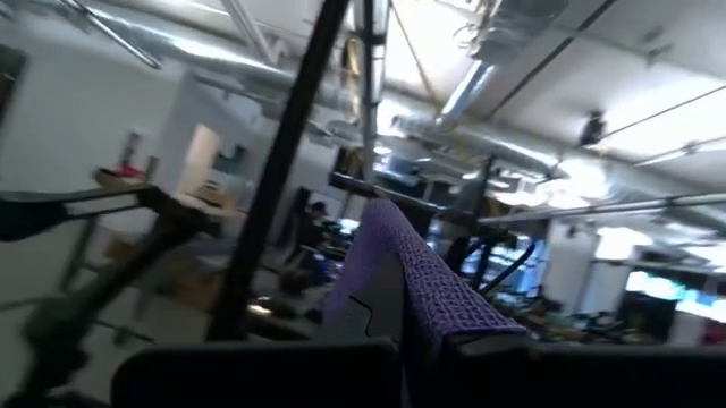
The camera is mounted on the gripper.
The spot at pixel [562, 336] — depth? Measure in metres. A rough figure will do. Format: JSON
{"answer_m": 4.2}
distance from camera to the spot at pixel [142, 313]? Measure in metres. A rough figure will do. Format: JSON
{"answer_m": 2.5}
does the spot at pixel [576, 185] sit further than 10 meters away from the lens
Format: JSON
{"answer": false}
